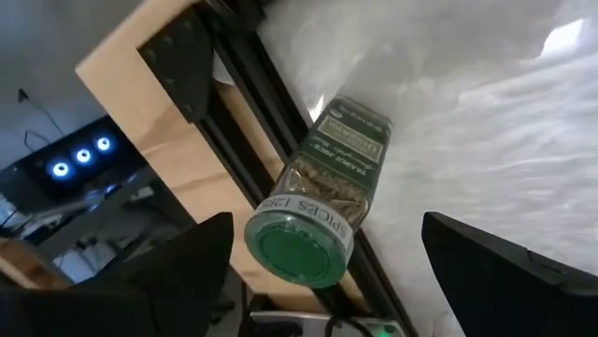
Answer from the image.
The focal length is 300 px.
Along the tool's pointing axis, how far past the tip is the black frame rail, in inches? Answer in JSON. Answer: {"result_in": 3.7}
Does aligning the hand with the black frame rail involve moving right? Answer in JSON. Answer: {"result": false}
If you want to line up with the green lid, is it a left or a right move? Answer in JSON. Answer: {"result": "left"}
